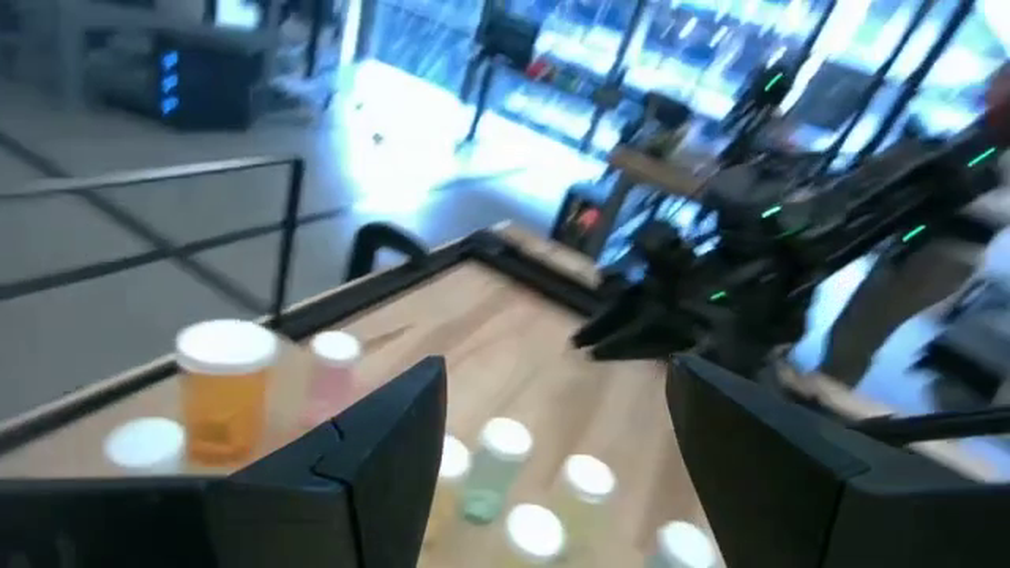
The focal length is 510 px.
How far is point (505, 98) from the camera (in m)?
3.83
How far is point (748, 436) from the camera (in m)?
0.07
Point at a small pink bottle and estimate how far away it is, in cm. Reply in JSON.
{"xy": [335, 344], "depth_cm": 29.9}
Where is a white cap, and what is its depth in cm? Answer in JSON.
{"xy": [223, 346], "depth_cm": 26.0}
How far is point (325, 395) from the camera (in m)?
0.31
